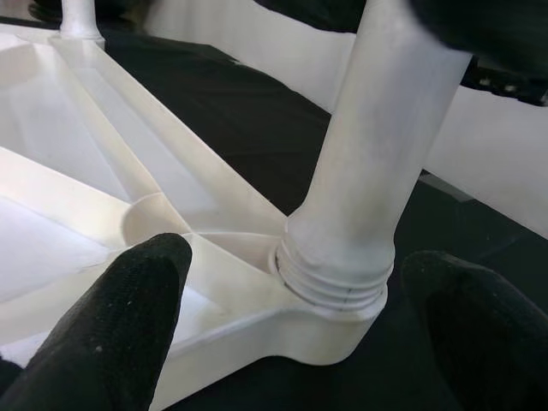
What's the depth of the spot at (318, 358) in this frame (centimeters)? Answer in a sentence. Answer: The camera is 16.8 centimeters from the spot at (318, 358).
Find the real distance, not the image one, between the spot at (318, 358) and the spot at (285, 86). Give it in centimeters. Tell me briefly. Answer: approx 52.7 centimeters
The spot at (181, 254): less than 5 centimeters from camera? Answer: no
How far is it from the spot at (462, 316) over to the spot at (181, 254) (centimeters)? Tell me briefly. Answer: Approximately 6.7 centimeters.
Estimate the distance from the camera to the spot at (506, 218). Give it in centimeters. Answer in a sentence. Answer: It's 37.9 centimeters away.
